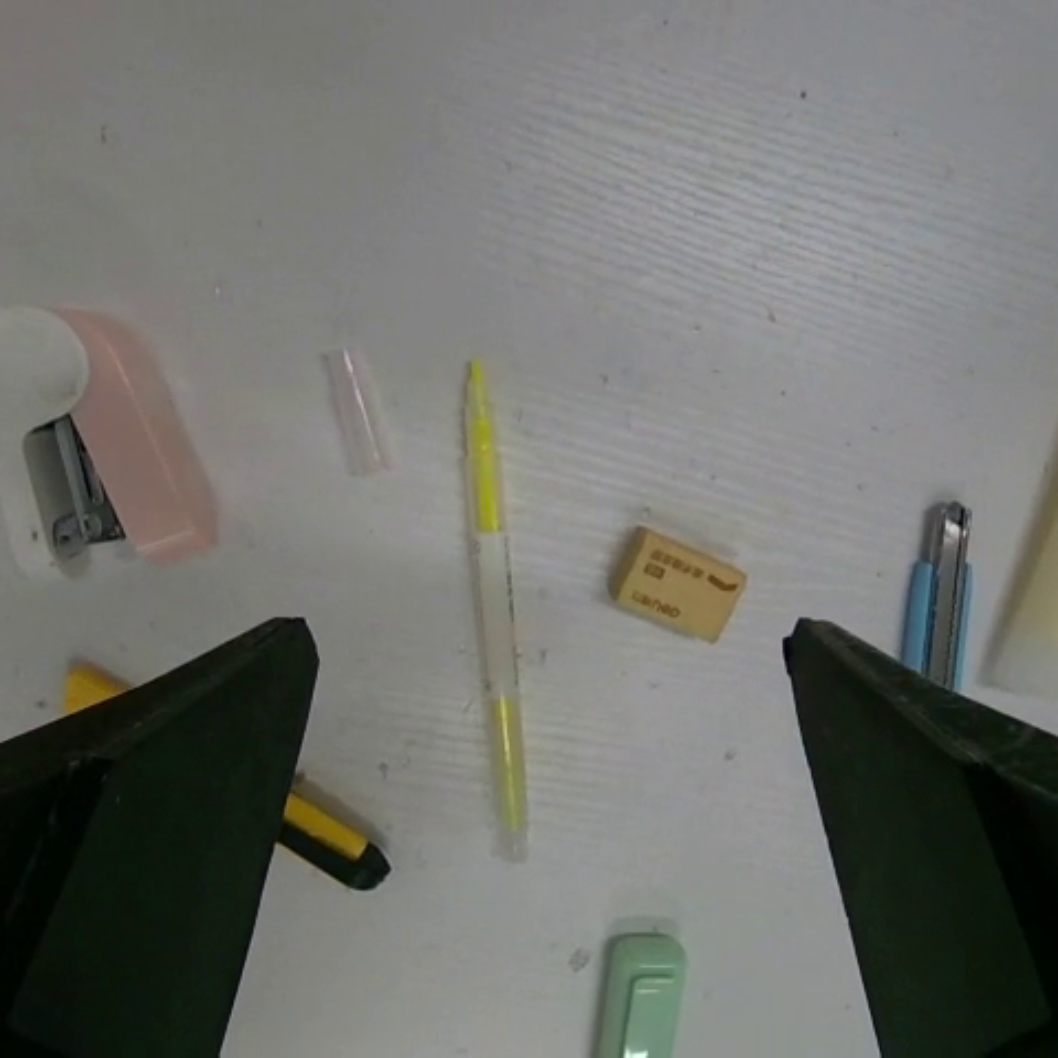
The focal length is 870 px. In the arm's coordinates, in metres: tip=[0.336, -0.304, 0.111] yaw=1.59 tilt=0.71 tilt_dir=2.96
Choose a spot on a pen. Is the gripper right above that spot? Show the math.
Pen: pixel (481, 452)
Spot straight below the gripper: (506, 534)
Error right in the image ≈ -0.006 m
Error up in the image ≈ 0.023 m
Image right, in the arm's axes = (cos(yaw), sin(yaw)) = (cos(1.59), sin(1.59)) = (-0.019, 1.000)
Image up, in the arm's axes = (-sin(yaw), cos(yaw)) = (-1.000, -0.019)
Move = error right × image right + error up × image up = -0.006 × (-0.019, 1.000) + 0.023 × (-1.000, -0.019) = (-0.023, -0.006) m
Goal = tip + move = (0.336, -0.304) + (-0.023, -0.006) = (0.313, -0.310) m
Distance to move = √((-0.023)² + (-0.006)²) = 0.024 m
Lined up (within 0.02 m)? 0.024 ≥ 0.02, so no
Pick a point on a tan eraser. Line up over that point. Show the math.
Tan eraser: pixel (668, 583)
Spot straight below the gripper: (506, 534)
Error right in the image ≈ 0.044 m
Error up in the image ≈ -0.014 m
Image right, in the arm's axes = (cos(yaw), sin(yaw)) = (cos(1.59), sin(1.59)) = (-0.019, 1.000)
Image up, in the arm's axes = (-sin(yaw), cos(yaw)) = (-1.000, -0.019)
Move = error right × image right + error up × image up = 0.044 × (-0.019, 1.000) + (-0.014) × (-1.000, -0.019) = (0.013, 0.044) m
Goal = tip + move = (0.336, -0.304) + (0.013, 0.044) = (0.349, -0.260) m
Distance to move = √(0.013² + 0.044²) = 0.046 m
Lined up before moving (within 0.02 m)? 0.046 ≥ 0.02, so no
